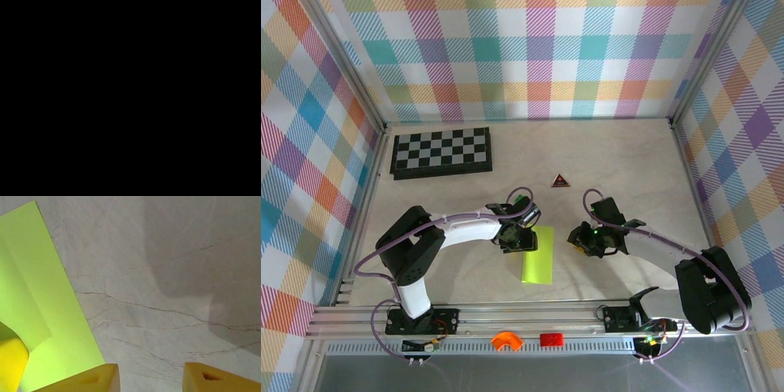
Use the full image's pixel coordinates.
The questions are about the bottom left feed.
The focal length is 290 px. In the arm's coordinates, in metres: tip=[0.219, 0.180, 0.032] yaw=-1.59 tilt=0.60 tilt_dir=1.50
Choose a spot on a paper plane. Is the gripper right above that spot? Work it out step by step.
Paper plane: pixel (25, 284)
Spot straight below the gripper: (185, 339)
Offset right in the picture ≈ -0.102 m
Offset up in the picture ≈ -0.004 m
Picture right, in the arm's axes = (cos(yaw), sin(yaw)) = (cos(-1.59), sin(-1.59)) = (-0.019, -1.000)
Picture up, in the arm's axes = (-sin(yaw), cos(yaw)) = (1.000, -0.019)
Move = offset right × picture right + offset up × picture up = -0.102 × (-0.019, -1.000) + (-0.004) × (1.000, -0.019) = (-0.002, 0.102) m
Target = tip + move = (0.219, 0.180) + (-0.002, 0.102) = (0.217, 0.282) m
Distance to move = √((-0.002)² + 0.102²) = 0.102 m
Lined up (within 0.02 m)? 0.102 ≥ 0.02, so no
